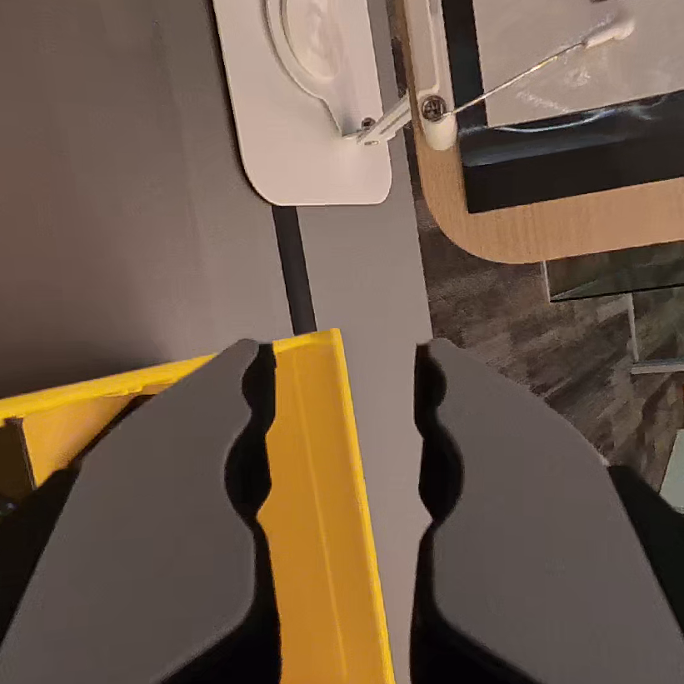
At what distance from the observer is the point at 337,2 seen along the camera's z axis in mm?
497

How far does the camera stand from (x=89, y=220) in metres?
0.330

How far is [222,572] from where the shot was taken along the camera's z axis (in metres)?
0.077

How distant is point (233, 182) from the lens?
16.16 inches

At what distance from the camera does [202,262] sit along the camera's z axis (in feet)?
1.264

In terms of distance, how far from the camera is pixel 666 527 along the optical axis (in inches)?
3.23

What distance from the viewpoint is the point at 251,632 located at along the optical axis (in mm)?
70
